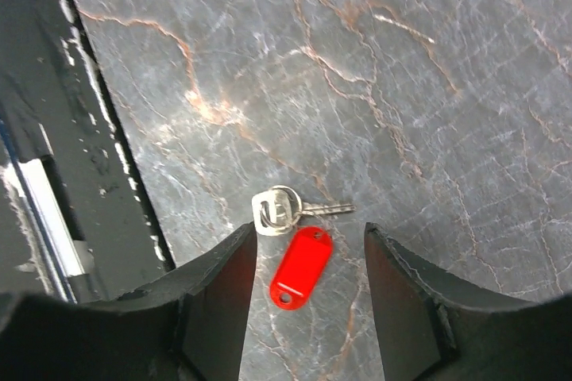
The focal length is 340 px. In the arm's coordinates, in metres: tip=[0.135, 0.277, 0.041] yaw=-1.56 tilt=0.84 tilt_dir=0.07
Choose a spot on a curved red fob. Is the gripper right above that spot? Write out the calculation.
Curved red fob: pixel (302, 265)
Going straight down, the gripper lands at: (314, 219)
Offset right in the image ≈ -0.005 m
Offset up in the image ≈ -0.023 m
Image right, in the arm's axes = (cos(yaw), sin(yaw)) = (cos(-1.56), sin(-1.56)) = (0.011, -1.000)
Image up, in the arm's axes = (-sin(yaw), cos(yaw)) = (1.000, 0.011)
Move = offset right × image right + offset up × image up = -0.005 × (0.011, -1.000) + (-0.023) × (1.000, 0.011) = (-0.023, 0.005) m
Goal = tip + move = (0.135, 0.277) + (-0.023, 0.005) = (0.112, 0.282) m
Distance to move = √((-0.023)² + 0.005²) = 0.024 m
Lined up (within 0.02 m)? 0.024 ≥ 0.02, so no
